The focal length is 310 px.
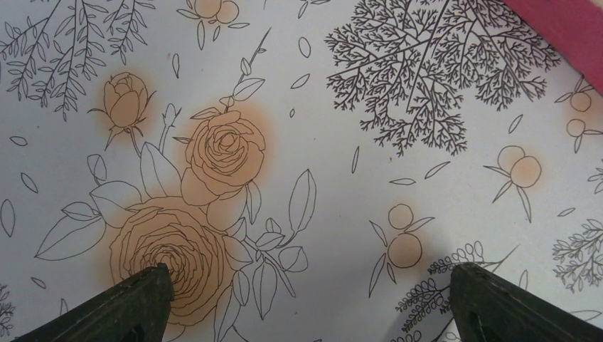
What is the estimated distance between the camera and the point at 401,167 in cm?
10.1

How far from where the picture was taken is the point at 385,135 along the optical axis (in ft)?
0.335

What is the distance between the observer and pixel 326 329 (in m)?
0.098

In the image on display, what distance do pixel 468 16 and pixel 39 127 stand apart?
15.3 cm

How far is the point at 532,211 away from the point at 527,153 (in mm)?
19

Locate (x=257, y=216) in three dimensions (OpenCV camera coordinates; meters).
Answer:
(-0.015, 0.015, 0.101)

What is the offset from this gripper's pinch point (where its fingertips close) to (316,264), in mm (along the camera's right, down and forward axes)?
(3, -4, 4)

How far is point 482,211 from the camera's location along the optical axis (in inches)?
3.91

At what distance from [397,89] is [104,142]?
101mm

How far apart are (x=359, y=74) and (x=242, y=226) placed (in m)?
0.064

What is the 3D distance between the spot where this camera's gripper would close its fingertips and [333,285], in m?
0.009

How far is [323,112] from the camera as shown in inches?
4.07

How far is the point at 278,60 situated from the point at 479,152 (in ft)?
0.243

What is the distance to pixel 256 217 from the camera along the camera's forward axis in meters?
0.101

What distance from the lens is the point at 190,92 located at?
10.5 cm

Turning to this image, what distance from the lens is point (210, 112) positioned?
0.343 ft

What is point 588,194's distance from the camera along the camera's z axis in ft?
0.324

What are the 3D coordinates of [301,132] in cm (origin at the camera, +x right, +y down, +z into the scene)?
(0.0, -1.3, 10.3)

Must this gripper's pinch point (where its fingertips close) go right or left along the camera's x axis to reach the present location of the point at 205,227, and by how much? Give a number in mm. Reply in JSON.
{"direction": "left", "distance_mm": 34}

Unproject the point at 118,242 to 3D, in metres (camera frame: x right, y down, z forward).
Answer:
(-0.062, 0.024, 0.102)

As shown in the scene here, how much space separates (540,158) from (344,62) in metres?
0.072
